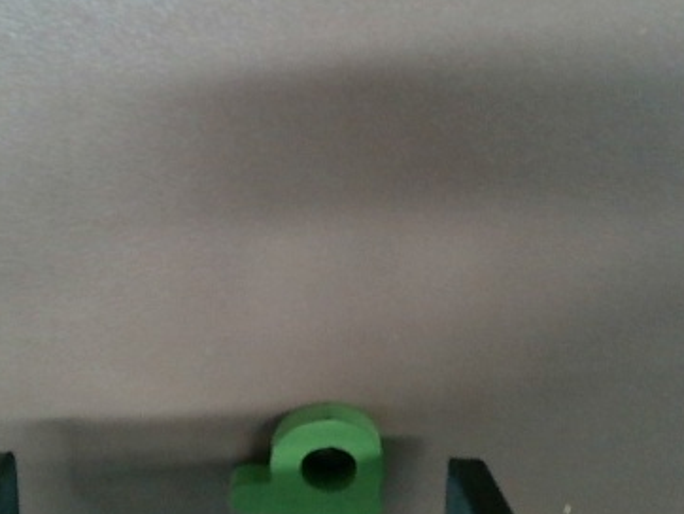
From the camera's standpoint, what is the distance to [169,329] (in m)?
0.15

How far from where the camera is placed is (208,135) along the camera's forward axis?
143 millimetres

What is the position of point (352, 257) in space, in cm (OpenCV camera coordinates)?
(0.2, 0.0, 15.1)

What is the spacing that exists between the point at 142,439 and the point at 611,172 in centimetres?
11.3

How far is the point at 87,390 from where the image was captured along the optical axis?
157 millimetres

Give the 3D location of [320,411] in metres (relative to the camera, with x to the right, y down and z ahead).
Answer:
(-0.005, 0.032, 0.155)

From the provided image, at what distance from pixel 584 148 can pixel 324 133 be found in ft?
0.17

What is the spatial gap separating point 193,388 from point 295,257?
3.7 centimetres

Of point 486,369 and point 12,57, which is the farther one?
point 486,369

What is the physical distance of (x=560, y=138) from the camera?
0.14 meters

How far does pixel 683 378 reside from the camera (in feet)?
0.53

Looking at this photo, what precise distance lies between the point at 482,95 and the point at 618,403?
7.2cm

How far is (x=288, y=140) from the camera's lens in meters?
0.14

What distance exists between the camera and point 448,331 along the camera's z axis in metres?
0.16

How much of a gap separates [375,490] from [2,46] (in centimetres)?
11.8

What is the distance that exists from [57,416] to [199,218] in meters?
0.06

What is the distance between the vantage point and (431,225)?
5.87 inches

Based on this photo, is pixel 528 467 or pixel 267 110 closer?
pixel 267 110

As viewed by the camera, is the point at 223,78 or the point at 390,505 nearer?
the point at 223,78

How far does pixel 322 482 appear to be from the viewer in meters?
0.16

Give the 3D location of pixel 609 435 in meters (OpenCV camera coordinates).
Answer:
(0.057, 0.038, 0.163)
